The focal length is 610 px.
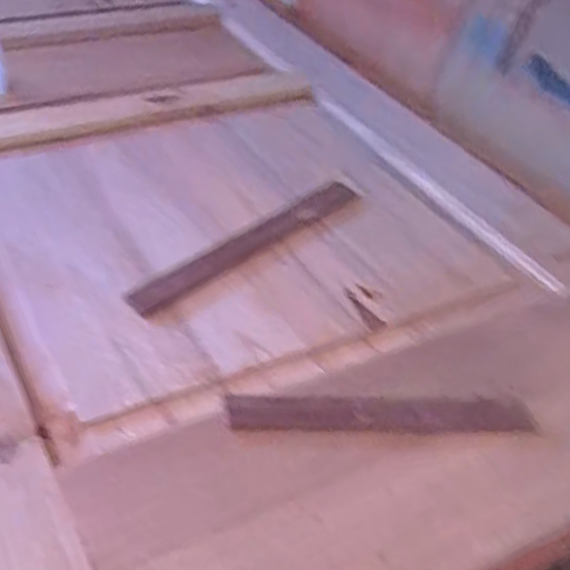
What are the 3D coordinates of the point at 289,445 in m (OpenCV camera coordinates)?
(0.001, 0.145, 0.538)

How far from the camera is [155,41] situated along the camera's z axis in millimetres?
1157

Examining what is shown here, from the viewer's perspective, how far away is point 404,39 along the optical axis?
139.9 centimetres

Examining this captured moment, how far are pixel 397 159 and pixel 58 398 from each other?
0.648 m

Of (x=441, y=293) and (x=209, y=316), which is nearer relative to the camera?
(x=209, y=316)

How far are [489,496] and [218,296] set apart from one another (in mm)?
319

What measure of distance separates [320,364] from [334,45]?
47.15 inches

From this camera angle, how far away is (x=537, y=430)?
0.612 meters

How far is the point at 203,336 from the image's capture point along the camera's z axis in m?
0.635

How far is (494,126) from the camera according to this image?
50.14 inches

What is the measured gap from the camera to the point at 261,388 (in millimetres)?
579

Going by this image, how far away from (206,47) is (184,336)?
754 mm

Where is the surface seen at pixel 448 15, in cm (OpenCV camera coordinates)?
(27.9, -47.9, 130.0)

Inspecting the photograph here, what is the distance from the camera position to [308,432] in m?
0.554

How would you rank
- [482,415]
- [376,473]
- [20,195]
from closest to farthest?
[376,473] < [482,415] < [20,195]

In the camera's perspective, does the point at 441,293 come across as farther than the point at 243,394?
Yes

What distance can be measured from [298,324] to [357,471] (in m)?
0.183

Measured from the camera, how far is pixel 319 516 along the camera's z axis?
0.495 meters

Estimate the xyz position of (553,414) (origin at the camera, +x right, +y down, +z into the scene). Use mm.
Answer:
(243, 129, 630)

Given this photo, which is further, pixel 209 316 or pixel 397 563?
pixel 209 316

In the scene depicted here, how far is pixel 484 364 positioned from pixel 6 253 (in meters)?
0.629

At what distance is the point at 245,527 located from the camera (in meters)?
0.471

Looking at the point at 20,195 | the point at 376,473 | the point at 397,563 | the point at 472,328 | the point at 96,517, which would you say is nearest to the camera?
the point at 96,517
